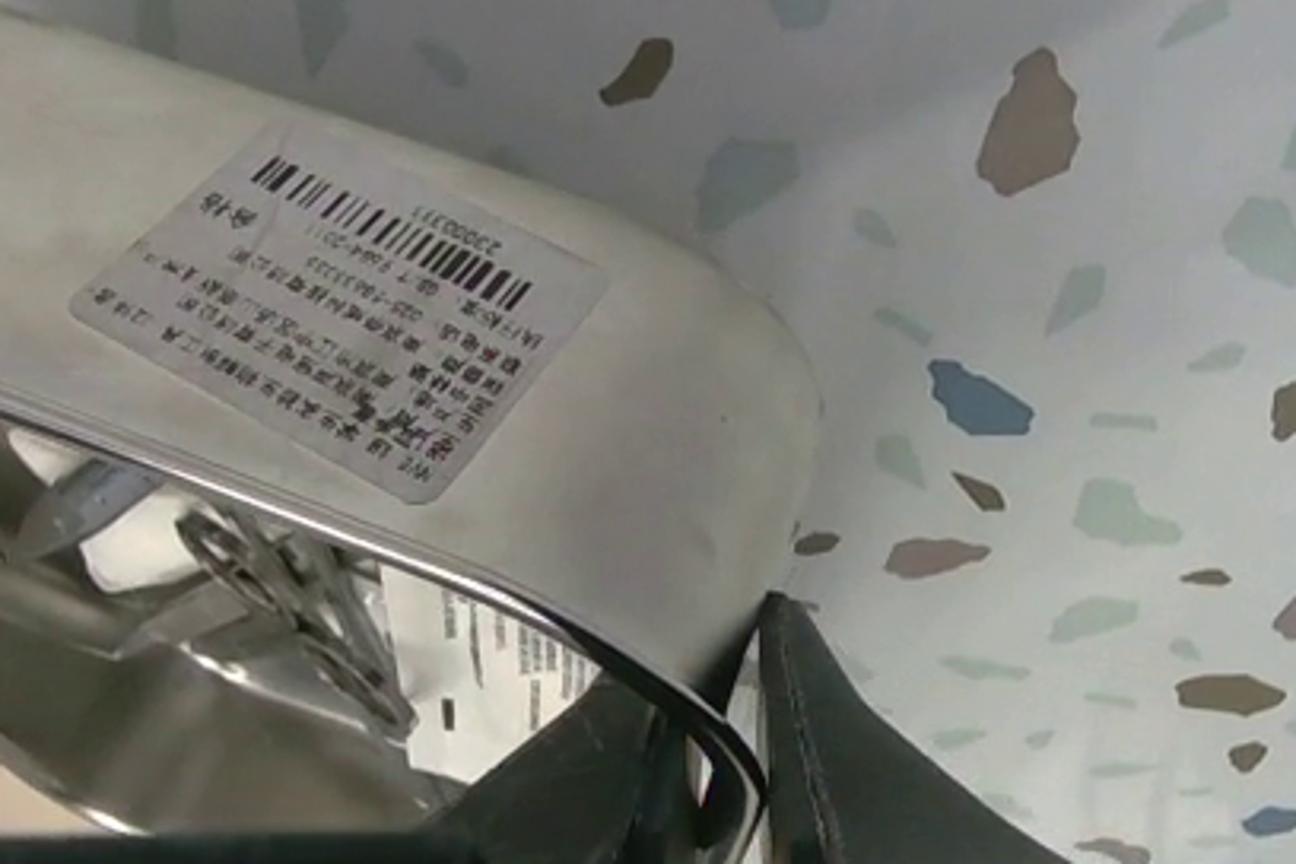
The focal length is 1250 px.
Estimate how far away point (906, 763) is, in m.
0.094
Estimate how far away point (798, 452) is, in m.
0.144
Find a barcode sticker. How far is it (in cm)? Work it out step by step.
Location: (344, 300)
Endpoints: (177, 207), (523, 396)
Size in the image = sqrt((523 - 177)**2 + (396 - 207)**2) = 394 px
Physical size ~ 4.1 cm
Depth = focal length * physical size / size in the image = 1250 * 4.1 / 394 = 13.0 cm
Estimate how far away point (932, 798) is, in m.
0.086
